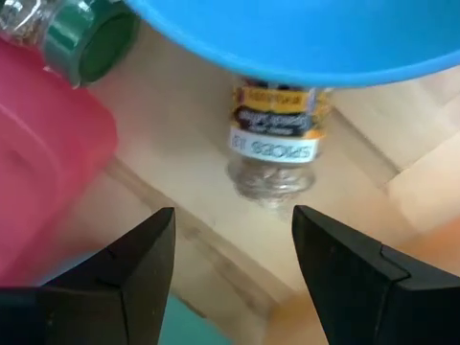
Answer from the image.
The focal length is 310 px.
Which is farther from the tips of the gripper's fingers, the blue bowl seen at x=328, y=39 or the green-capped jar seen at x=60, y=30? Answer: The green-capped jar.
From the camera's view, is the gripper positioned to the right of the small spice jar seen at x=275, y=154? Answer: No.
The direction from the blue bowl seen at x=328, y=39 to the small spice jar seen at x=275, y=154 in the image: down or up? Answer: Down.
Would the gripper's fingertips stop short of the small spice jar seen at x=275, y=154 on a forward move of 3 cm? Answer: No.
